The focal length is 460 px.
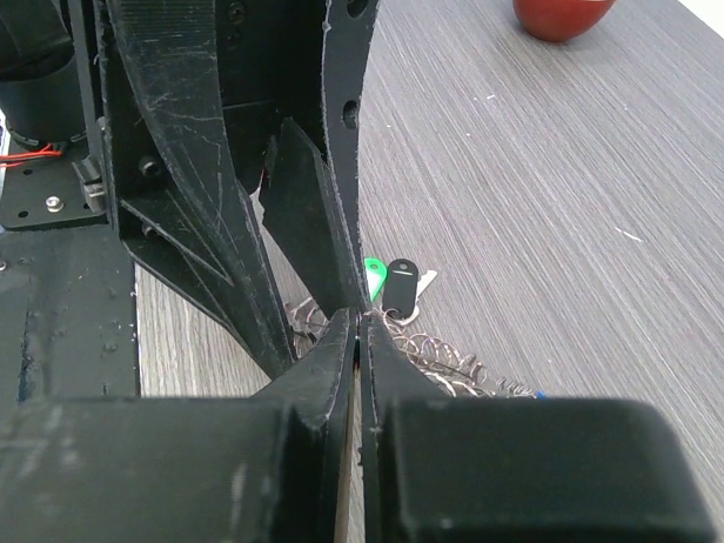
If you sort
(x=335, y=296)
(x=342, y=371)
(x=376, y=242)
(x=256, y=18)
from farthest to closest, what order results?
1. (x=376, y=242)
2. (x=335, y=296)
3. (x=256, y=18)
4. (x=342, y=371)

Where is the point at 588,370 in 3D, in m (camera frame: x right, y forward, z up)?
(0.149, 0.299, -0.065)

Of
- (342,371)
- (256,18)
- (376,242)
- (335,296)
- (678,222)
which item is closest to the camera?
(342,371)

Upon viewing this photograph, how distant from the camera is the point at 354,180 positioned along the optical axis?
6.25 inches

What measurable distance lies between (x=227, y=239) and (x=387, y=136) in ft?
0.99

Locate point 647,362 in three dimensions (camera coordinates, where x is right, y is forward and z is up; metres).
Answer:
(0.192, 0.307, -0.061)

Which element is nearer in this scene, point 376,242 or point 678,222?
point 376,242

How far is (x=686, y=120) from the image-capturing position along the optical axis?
1.532ft

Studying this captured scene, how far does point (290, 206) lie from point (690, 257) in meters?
0.35

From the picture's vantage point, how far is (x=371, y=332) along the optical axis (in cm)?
12.7

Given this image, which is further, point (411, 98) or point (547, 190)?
point (411, 98)

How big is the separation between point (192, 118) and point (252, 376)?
190mm

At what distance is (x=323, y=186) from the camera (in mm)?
153

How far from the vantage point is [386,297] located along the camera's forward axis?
31.0 centimetres

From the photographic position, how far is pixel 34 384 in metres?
0.26

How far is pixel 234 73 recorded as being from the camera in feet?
0.46

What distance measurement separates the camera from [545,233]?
1.185 ft

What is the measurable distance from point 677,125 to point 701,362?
273 mm

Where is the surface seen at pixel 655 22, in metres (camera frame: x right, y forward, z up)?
(0.371, 0.574, 0.315)

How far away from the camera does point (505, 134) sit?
0.42 m

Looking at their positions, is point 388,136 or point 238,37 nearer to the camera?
point 238,37

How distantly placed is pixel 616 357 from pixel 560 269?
73 millimetres

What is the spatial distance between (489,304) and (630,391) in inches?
4.11
